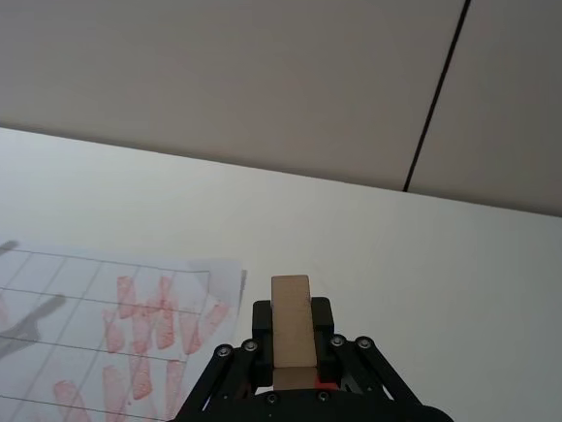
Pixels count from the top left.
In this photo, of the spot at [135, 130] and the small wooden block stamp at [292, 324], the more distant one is the spot at [135, 130].
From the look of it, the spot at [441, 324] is 30.9 cm from the camera.
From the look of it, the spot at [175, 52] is 40.4 cm from the camera.
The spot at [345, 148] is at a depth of 43.1 cm.
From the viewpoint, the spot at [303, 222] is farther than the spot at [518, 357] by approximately 8.4 cm.
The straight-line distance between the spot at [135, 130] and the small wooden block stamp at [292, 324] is 39.8 cm.
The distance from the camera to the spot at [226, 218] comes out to 37.4 cm.
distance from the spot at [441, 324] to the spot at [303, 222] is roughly 15.2 cm
